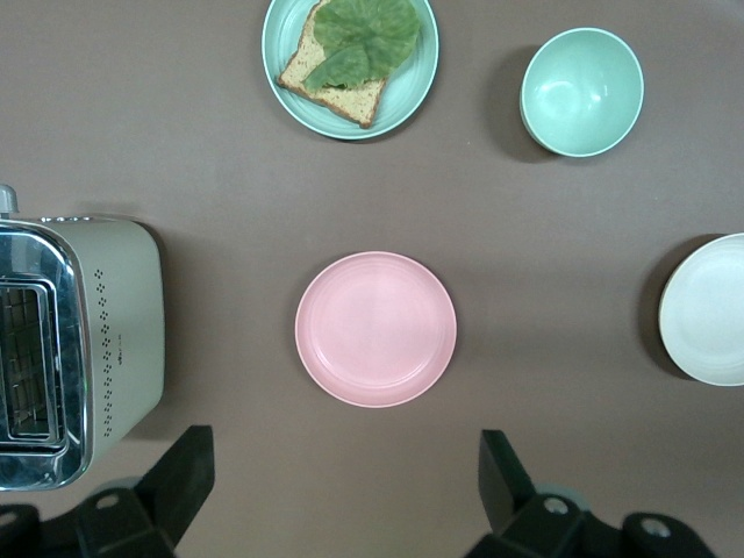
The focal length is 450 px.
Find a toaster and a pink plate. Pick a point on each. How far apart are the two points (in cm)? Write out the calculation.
Toaster: at (71, 349), depth ≈ 39.9 cm
Pink plate: at (376, 329), depth ≈ 57.8 cm
Difference across the image ≈ 27.2 cm
Depth difference = 57.8 − 39.9 = 17.9 cm
Total distance = √(difference across the image² + depth difference²) = √(27.2² + 17.9²) = 32.6 cm
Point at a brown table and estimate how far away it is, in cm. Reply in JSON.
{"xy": [208, 138], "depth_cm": 54.1}
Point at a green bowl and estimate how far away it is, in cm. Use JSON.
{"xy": [580, 90], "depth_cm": 52.8}
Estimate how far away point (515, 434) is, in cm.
60.7
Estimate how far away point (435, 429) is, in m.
0.605
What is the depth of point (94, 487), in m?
0.609
